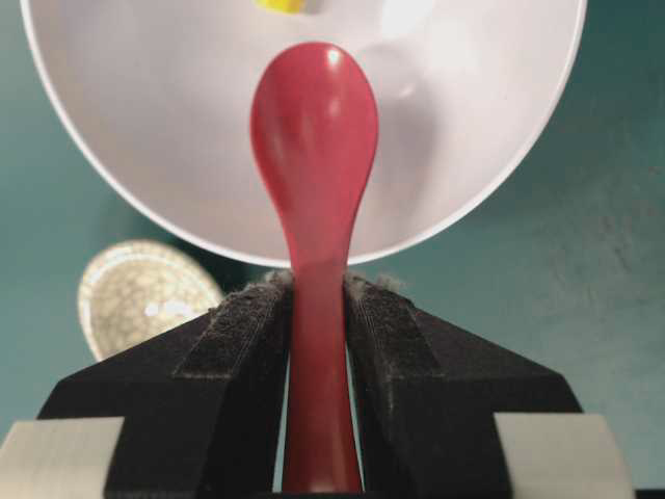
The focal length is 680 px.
direct distance the bowl seen at <147, 124>–pixel <165, 133> (centimetres): 0.6
measured distance pixel <536, 262> to pixel <51, 53> (centimetres): 18.3
pixel <595, 344> camera range (centimetres): 27.1
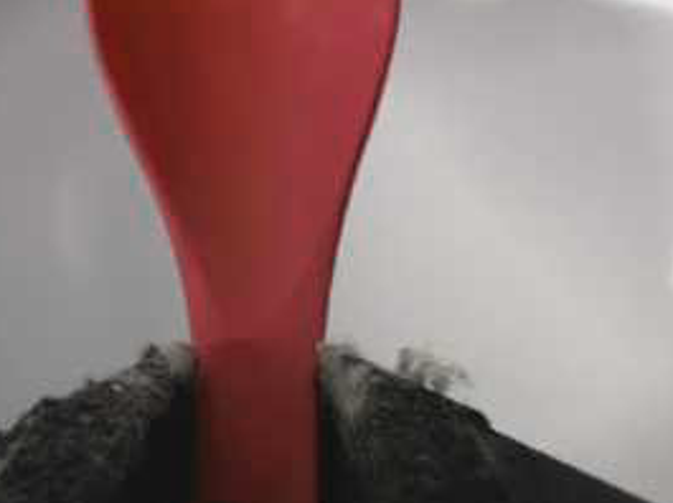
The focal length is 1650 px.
direct distance pixel <90, 303>–pixel <163, 293> (centimetres): 1.2
measured distance pixel <552, 54> to pixel <659, 6> (centimetres): 1.6
pixel <450, 308> camera range (centimetres): 24.3
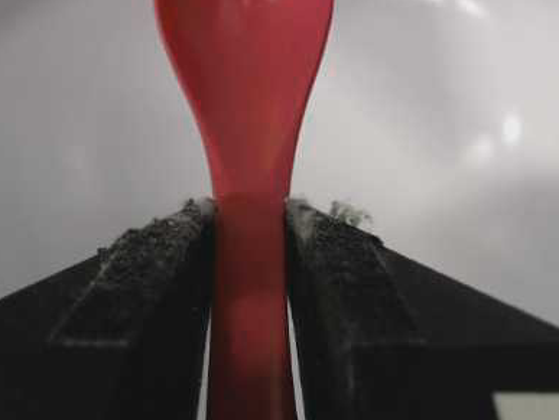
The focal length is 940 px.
direct distance pixel <366, 100>–the white bowl seen at <503, 39> (centimetres): 3.5
measured distance pixel <402, 42> to pixel <140, 64> (centimetres): 6.3
pixel <395, 67> camera range (centimetres): 22.9
